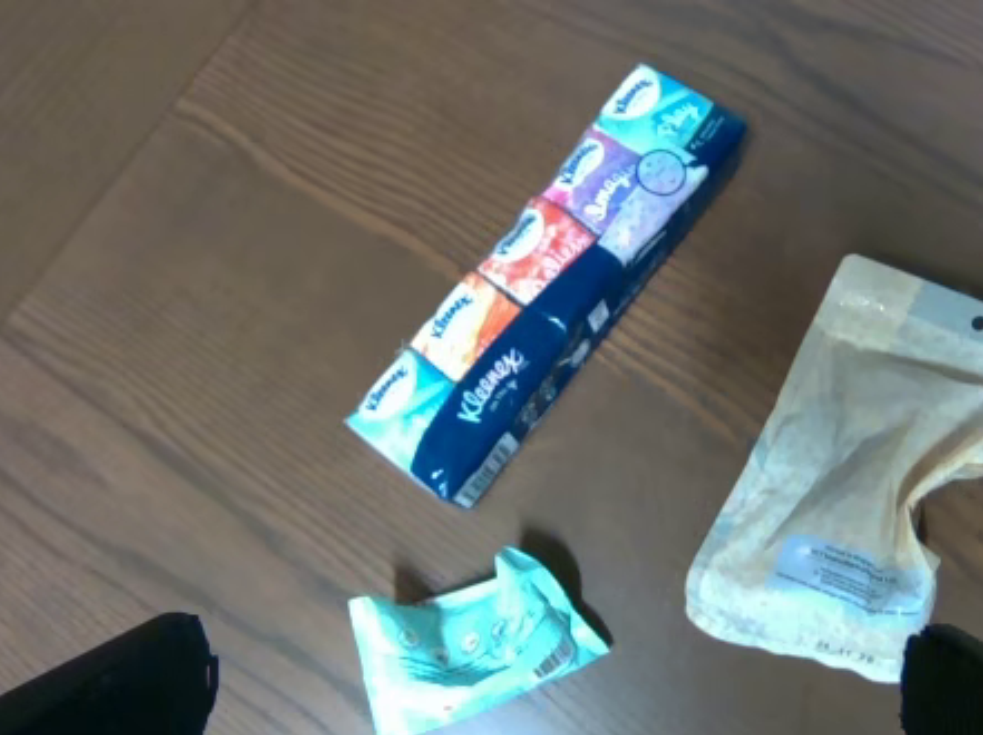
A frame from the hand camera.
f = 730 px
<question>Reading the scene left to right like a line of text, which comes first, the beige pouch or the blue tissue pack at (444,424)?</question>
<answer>the blue tissue pack</answer>
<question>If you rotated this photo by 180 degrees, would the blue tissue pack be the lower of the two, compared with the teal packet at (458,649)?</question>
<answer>yes</answer>
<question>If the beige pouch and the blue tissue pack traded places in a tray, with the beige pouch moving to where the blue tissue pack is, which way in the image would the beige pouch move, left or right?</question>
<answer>left</answer>
